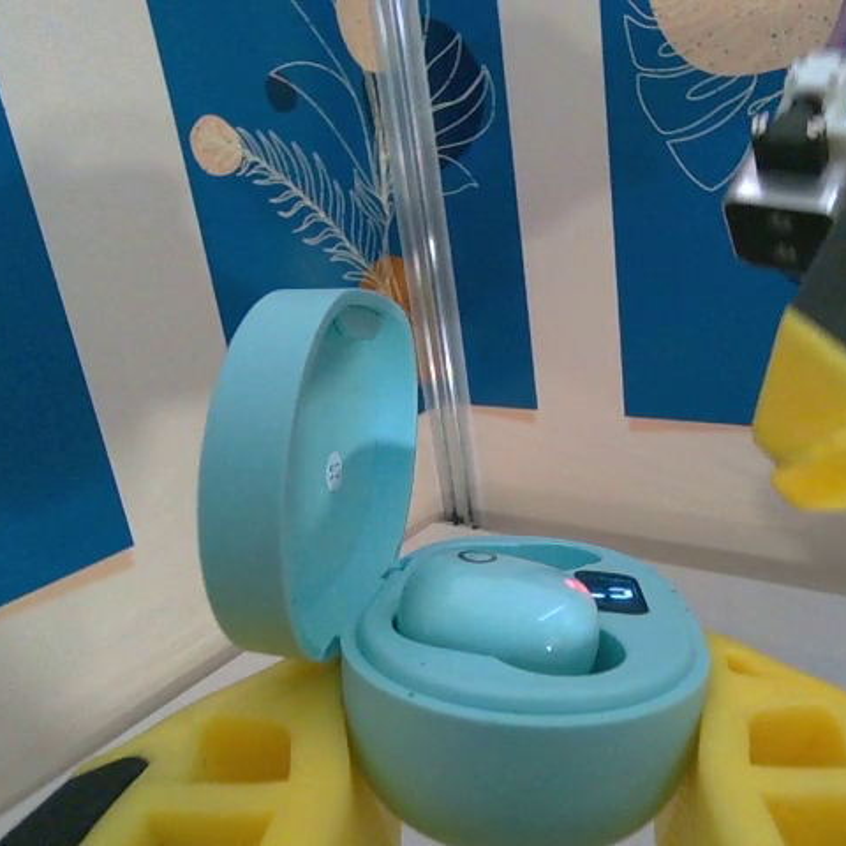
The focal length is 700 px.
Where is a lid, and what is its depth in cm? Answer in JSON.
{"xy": [307, 466], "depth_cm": 8.0}
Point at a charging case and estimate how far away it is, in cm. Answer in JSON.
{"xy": [483, 749], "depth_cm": 5.8}
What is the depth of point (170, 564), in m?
0.589
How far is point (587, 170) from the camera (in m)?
0.697
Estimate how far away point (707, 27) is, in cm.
60.1
